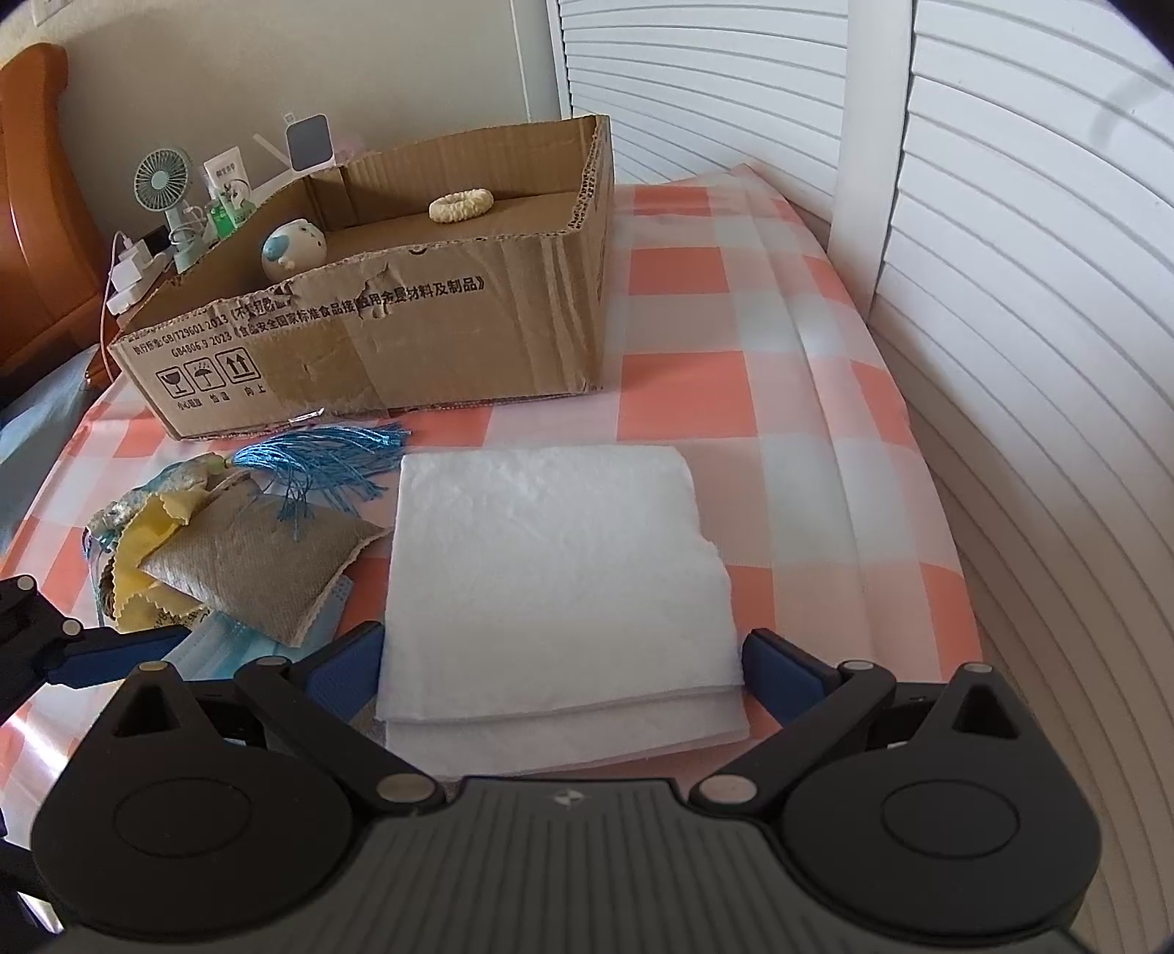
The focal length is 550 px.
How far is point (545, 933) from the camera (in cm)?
3.7
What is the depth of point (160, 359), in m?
0.212
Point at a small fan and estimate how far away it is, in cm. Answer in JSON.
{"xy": [165, 173], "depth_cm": 54.1}
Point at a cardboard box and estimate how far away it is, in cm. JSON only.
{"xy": [417, 312], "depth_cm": 19.7}
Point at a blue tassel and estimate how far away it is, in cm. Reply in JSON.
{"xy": [332, 461], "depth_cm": 21.9}
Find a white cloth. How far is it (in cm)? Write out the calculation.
Location: (556, 577)
Endpoints: (388, 590), (725, 571)
Span in the image = sqrt((725 - 388)**2 + (590 - 571)**2) = 338 px
Real span ~ 9.2 cm
Distance = focal length * real span / span in the image = 550 * 9.2 / 338 = 15.0 cm
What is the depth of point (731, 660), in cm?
12.8
